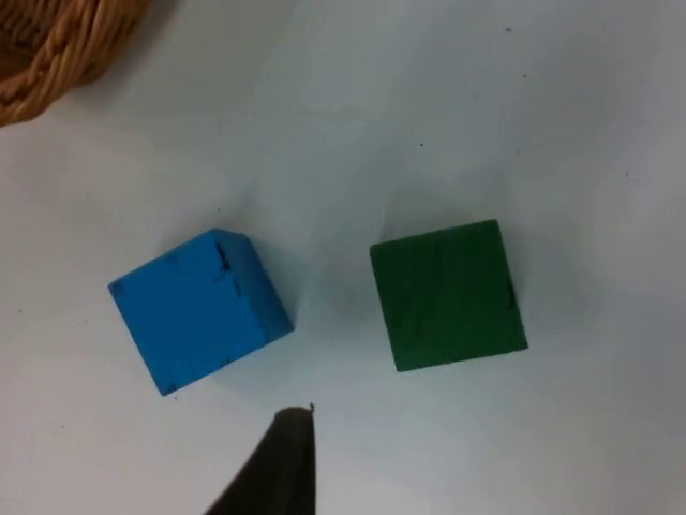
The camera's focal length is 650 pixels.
Please report the distance between the lens and the blue cube at [200, 311].
a: 1.309 m b: 0.438 m c: 0.253 m d: 0.757 m
Answer:
c
camera-to-spot at pixel [653, 60] minus camera-to-green cube at [448, 295]?
a: 0.040 m b: 0.070 m c: 0.023 m
Answer:
a
depth of the spot at pixel [208, 315]
a: 0.165 m b: 0.253 m c: 0.593 m d: 0.387 m
Answer:
b
what depth is the spot at pixel [475, 288] at
a: 0.238 m b: 0.142 m
Answer:
a
Depth to the spot at pixel [562, 270], please.
a: 0.283 m b: 0.136 m
Answer:
a
depth of the spot at pixel [681, 293]
a: 0.277 m b: 0.046 m c: 0.152 m d: 0.083 m
Answer:
a
